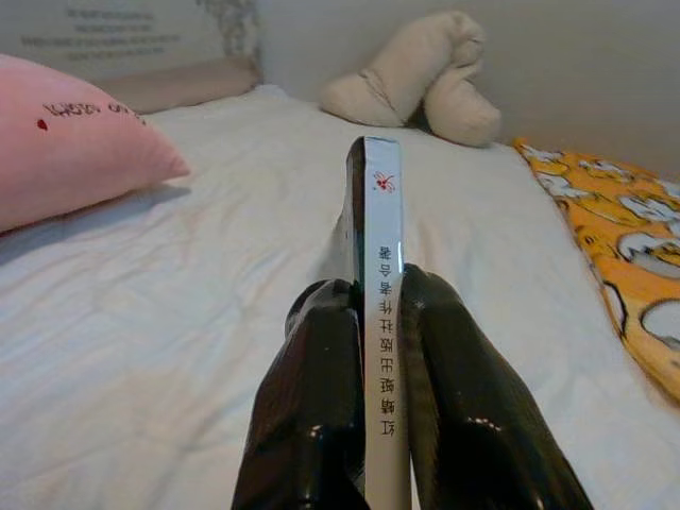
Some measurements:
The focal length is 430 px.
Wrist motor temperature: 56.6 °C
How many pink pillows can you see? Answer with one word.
One
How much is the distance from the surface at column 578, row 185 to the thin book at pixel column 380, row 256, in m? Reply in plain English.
A string stretched from the surface at column 578, row 185 to the thin book at pixel column 380, row 256 would measure 0.979 metres.
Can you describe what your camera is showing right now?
My black gripper is holding a thin book with Chinese characters on its spine above a white bed, with a pink pillow on the left, a beige cushion at the back and an orange patterned blanket on the right.
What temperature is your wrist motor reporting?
56.6 °C
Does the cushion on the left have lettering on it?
Yes, it does.
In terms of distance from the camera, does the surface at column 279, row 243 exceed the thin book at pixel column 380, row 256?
yes
